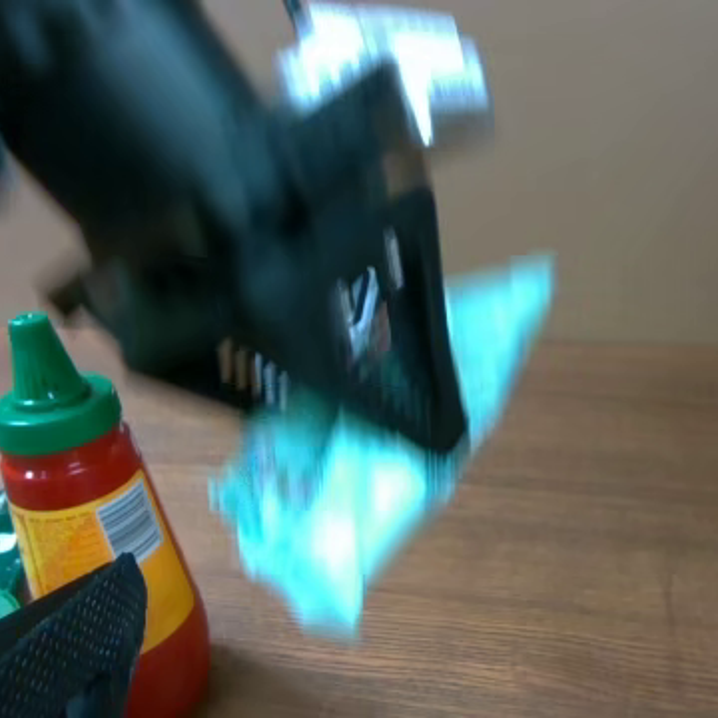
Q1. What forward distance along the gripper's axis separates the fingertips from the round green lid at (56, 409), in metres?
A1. 0.120

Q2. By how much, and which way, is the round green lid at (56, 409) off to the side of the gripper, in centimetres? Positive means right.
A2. -13.8

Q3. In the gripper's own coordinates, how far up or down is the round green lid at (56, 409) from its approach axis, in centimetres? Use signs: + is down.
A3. 3.7

